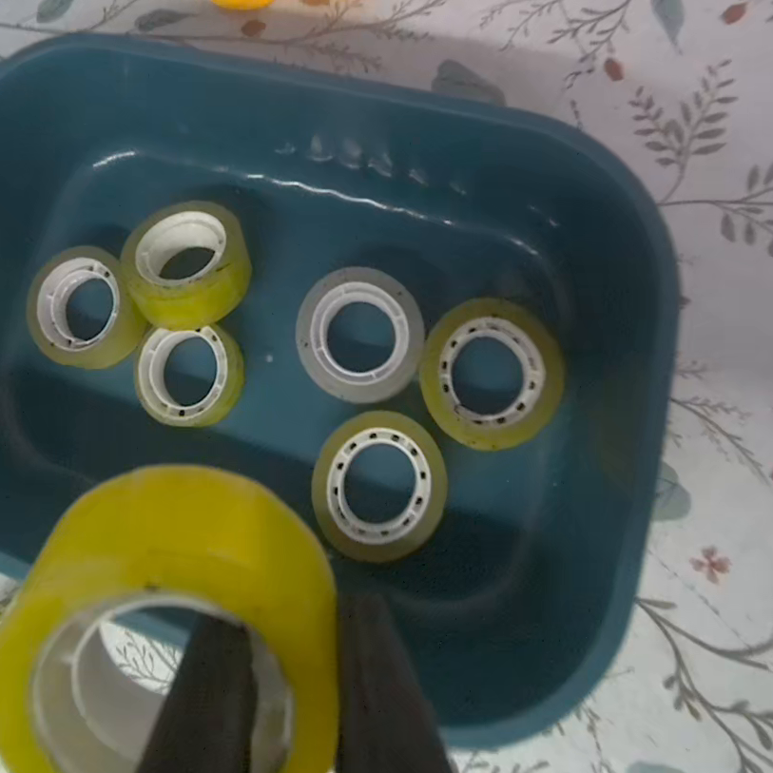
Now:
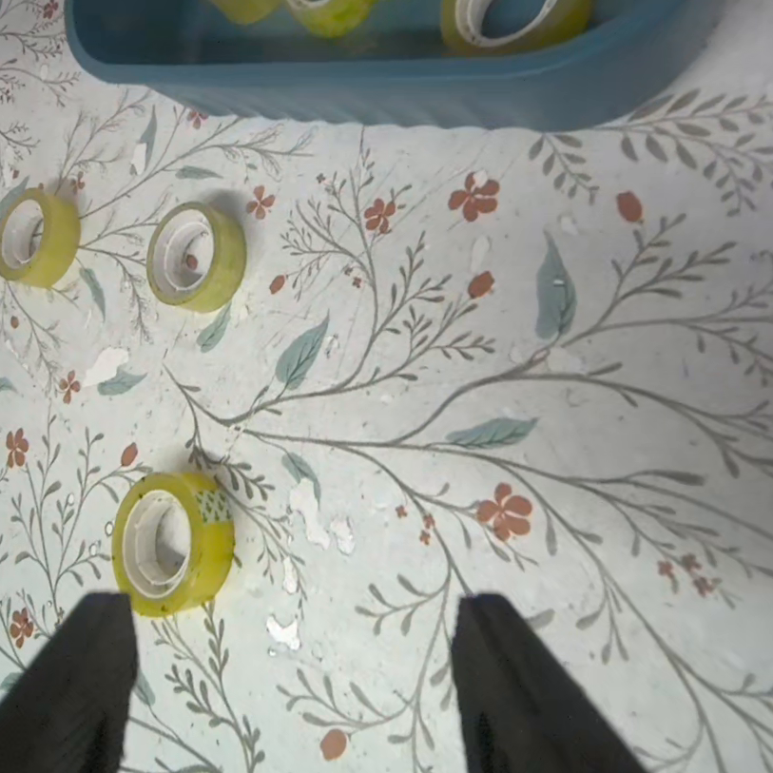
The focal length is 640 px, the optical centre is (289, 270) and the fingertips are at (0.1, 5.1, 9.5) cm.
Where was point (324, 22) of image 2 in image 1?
[181, 419]
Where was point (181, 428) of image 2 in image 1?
out of view
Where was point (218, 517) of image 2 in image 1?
out of view
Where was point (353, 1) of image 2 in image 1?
[218, 409]
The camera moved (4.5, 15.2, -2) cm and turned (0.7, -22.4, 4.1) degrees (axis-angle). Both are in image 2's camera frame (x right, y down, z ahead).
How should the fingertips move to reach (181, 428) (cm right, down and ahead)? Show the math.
In image 1: out of view, so can't triangulate
Depth by eye ≈ 27.4 cm
Right of the camera ≈ -4.7 cm
Down from the camera ≈ 6.3 cm
Offset = (right, down, depth) − fingertips = (-4.7, 6.3, 27.4) − (0.1, 5.1, 9.5) = (-4.8, 1.2, 17.9) cm
Is that point where the fingertips would close? no
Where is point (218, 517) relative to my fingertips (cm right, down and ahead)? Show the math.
In image 1: out of view, so can't triangulate
Depth by eye ≈ 24.3 cm
Right of the camera ≈ -2.7 cm
Down from the camera ≈ 8.8 cm
Offset = (right, down, depth) − fingertips = (-2.7, 8.8, 24.3) − (0.1, 5.1, 9.5) = (-2.8, 3.7, 14.8) cm
Is that point where the fingertips would close? no
